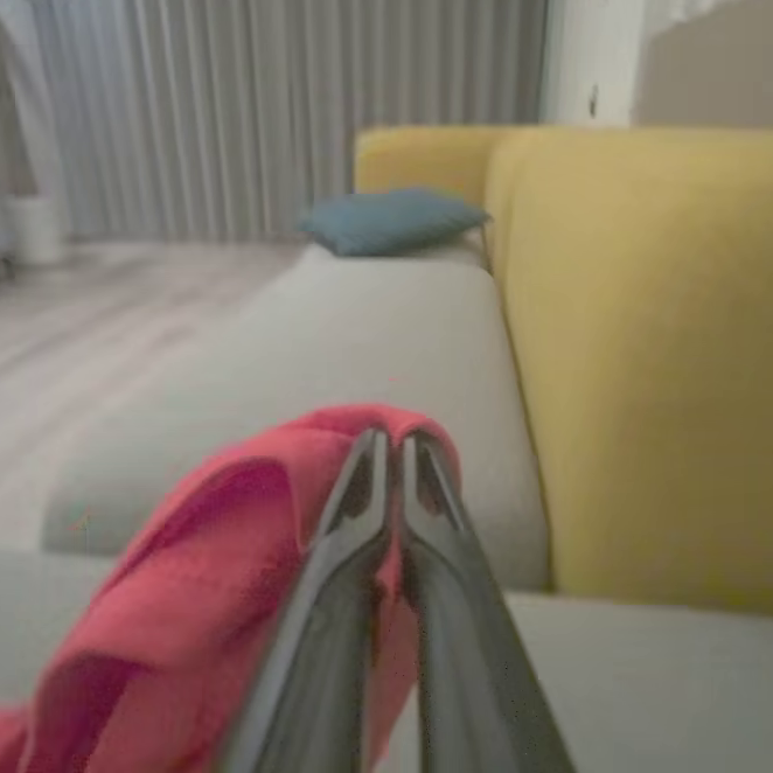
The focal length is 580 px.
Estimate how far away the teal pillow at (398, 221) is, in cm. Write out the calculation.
Actual size ≈ 53.3 cm
Edges: (305, 231), (484, 213)
Size in the image = √((484 − 305)² + (231 − 213)²) = 180 px
Distance = focal length × actual size ÷ size in the image = 580 × 53.3 ÷ 180 = 171.7 cm
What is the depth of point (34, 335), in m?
2.13
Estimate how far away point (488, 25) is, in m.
3.12
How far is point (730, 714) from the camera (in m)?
0.34
